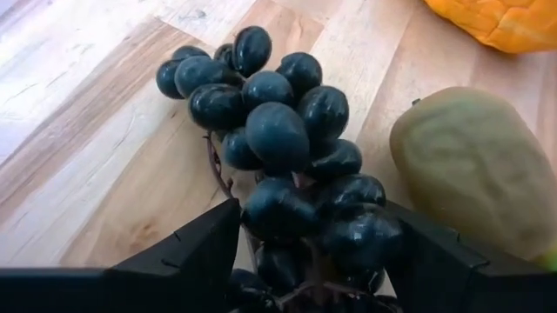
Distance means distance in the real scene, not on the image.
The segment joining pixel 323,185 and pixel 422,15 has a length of 14.6 cm.
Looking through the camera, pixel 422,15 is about 17.5 cm away.
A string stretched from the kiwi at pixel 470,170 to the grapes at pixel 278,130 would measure 6.8 cm.
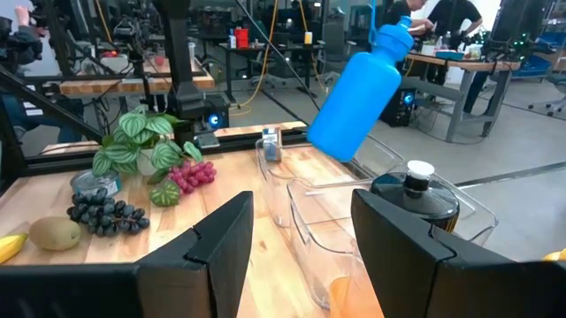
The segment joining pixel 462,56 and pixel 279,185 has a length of 291.2 cm.
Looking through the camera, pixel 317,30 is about 450.1 cm away.
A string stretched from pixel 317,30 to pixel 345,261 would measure 472.0 cm.
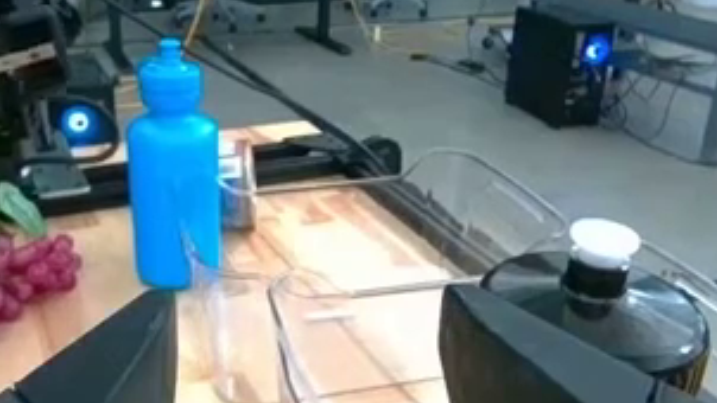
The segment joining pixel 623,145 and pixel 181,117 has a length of 335.4 cm.
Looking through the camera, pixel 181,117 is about 57.6 cm away.
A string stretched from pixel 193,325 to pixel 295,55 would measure 445.7 cm.
